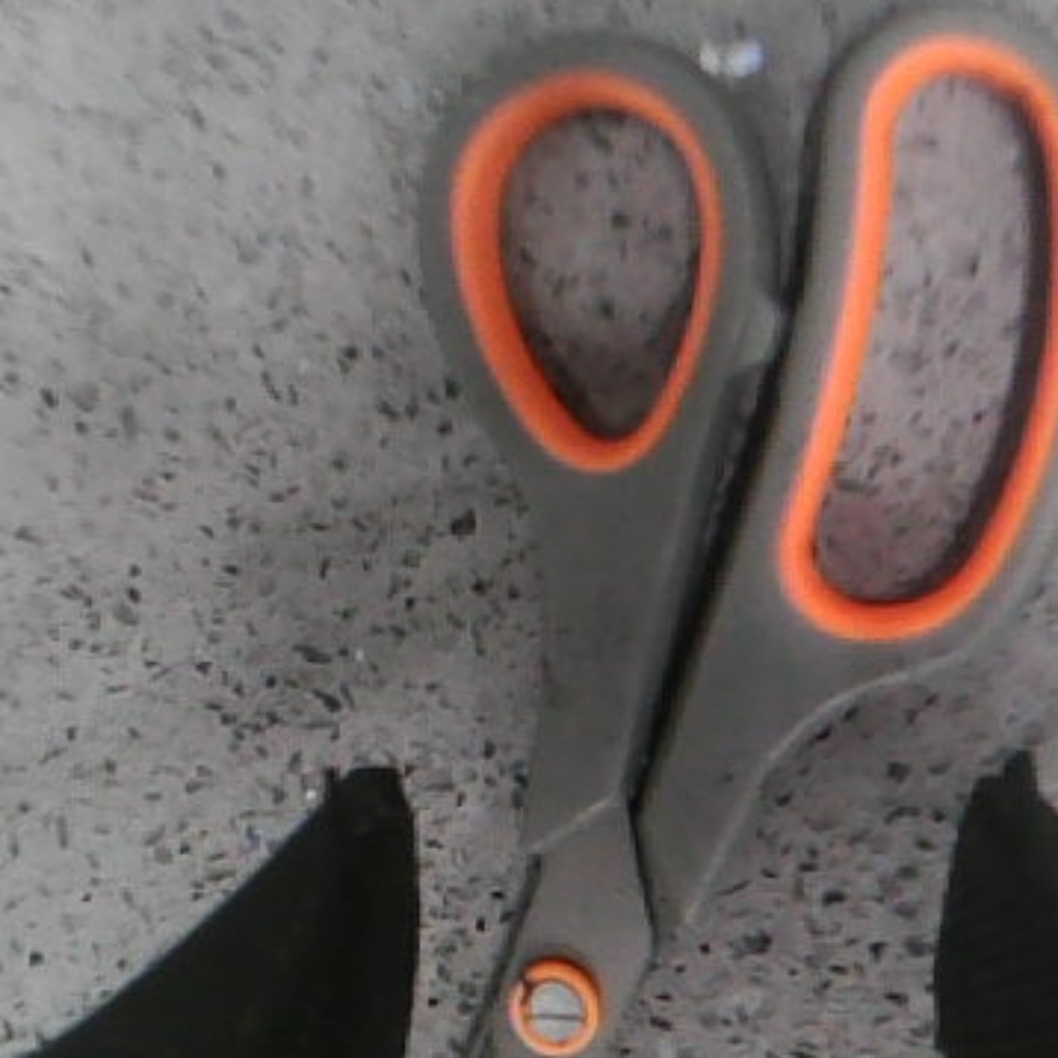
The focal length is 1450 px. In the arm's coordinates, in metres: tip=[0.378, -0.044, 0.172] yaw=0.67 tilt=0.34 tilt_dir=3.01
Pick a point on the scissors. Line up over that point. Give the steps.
Scissors: pixel (701, 642)
Going straight down, the gripper lands at: (772, 720)
Offset right in the image ~ -0.009 m
Offset up in the image ~ 0.008 m
Image right, in the arm's axes = (cos(yaw), sin(yaw)) = (cos(0.67), sin(0.67)) = (0.784, 0.621)
Image up, in the arm's axes = (-sin(yaw), cos(yaw)) = (-0.621, 0.784)
Move = offset right * image right + offset up * image up = -0.009 * (0.784, 0.621) + 0.008 * (-0.621, 0.784) = (-0.012, 0.001) m
Goal = tip + move = (0.378, -0.044) + (-0.012, 0.001) = (0.366, -0.043) m
Length of the move = sqrt((-0.012)**2 + 0.001**2) = 0.012 m
Lined up before moving (within 0.02 m)? 0.012 < 0.02, so yes
